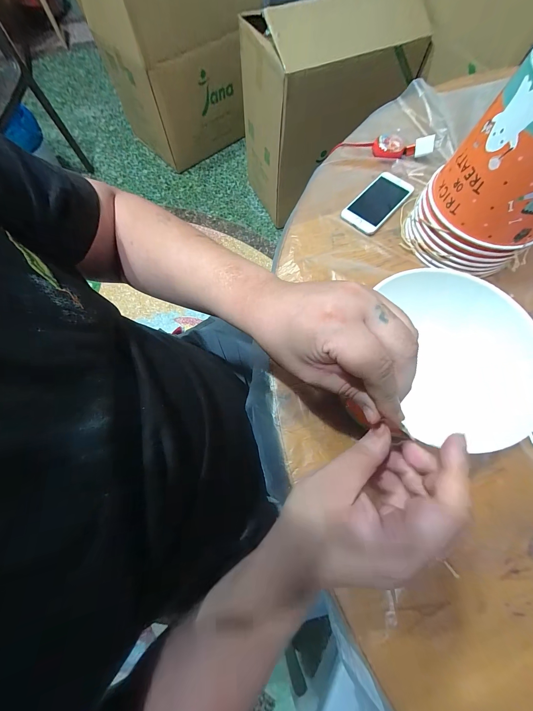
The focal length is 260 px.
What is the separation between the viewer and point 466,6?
86.5cm

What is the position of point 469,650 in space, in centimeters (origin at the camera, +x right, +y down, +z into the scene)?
(19.8, 28.8, 25.5)

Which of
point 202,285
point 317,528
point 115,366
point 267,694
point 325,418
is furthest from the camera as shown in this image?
point 267,694

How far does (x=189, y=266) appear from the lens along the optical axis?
10.27 inches

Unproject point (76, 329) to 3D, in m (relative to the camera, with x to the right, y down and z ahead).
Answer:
(-0.153, -0.021, 0.211)

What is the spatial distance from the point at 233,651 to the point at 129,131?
2292 mm

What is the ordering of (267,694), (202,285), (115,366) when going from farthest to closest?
(267,694) → (202,285) → (115,366)

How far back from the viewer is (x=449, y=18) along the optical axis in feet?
2.93

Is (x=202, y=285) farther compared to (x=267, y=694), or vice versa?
(x=267, y=694)

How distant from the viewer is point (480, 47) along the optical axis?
2.973 ft

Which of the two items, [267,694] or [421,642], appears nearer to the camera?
[421,642]

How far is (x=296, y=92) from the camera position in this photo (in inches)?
34.96

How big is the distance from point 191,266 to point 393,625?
414 millimetres

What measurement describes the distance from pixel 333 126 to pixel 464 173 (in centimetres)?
97.6

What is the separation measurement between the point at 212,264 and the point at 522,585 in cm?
45.8

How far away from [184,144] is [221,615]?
79.70 inches

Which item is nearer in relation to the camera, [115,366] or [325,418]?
[115,366]

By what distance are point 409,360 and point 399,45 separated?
52.29 inches

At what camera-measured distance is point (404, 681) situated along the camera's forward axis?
248mm

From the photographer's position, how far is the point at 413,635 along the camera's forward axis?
0.26 meters

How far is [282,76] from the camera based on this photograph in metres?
0.82

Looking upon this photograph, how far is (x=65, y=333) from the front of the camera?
0.20 m

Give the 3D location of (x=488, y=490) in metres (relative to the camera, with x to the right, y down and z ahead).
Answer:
(0.259, 0.157, 0.304)
